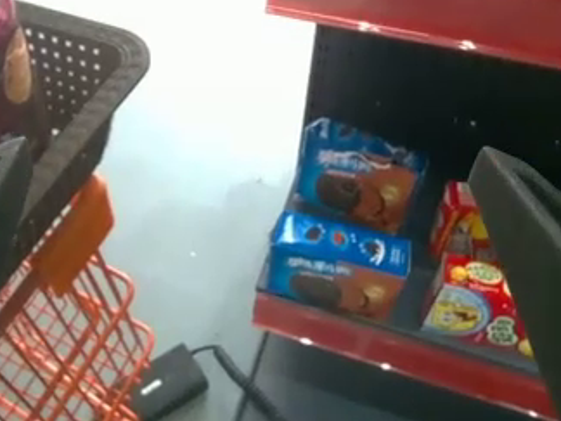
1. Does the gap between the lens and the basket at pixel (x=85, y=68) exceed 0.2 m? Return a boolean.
True
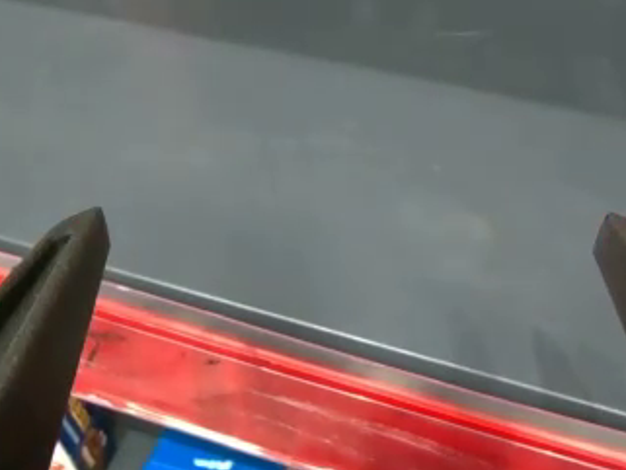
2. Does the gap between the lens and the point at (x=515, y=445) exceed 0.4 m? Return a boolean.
False
